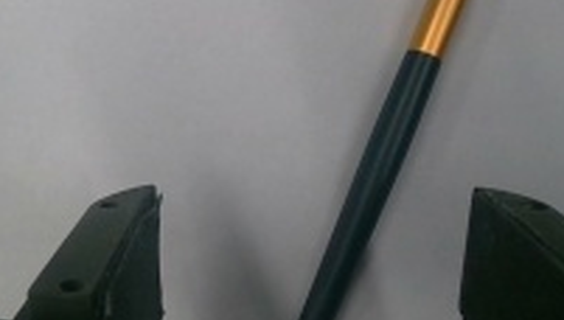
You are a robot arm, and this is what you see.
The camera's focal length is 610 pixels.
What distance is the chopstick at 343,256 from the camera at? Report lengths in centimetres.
approximately 12.3 cm
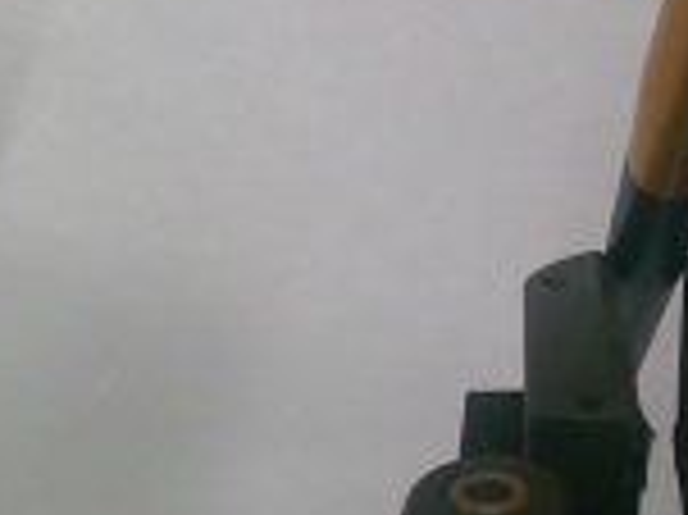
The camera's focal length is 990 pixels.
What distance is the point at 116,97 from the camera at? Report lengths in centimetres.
approximately 22.8 cm
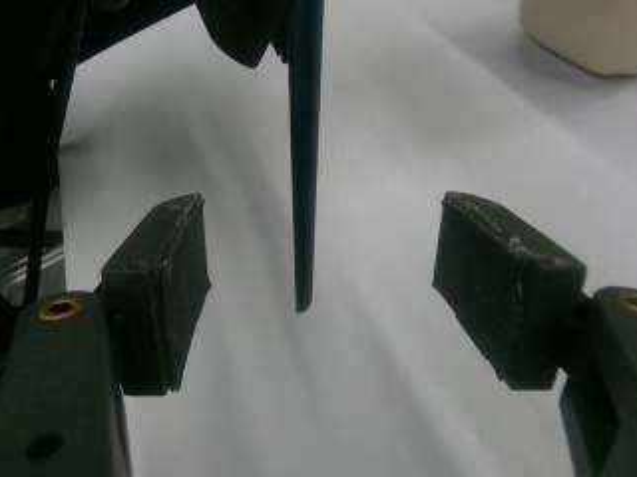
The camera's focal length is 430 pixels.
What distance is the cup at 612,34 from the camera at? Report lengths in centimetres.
approximately 20.1 cm
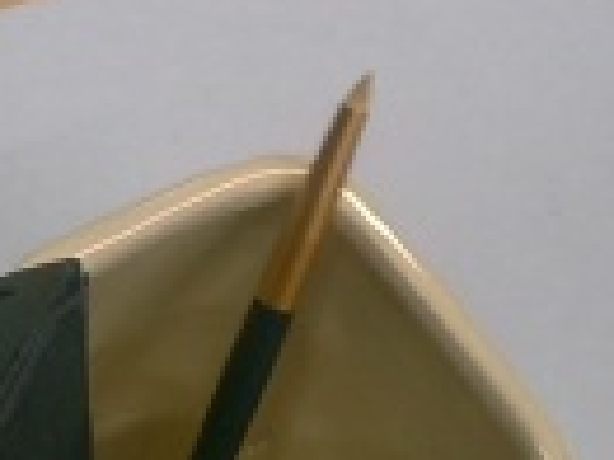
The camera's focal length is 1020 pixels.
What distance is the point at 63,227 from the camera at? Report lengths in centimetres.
approximately 27.8 cm
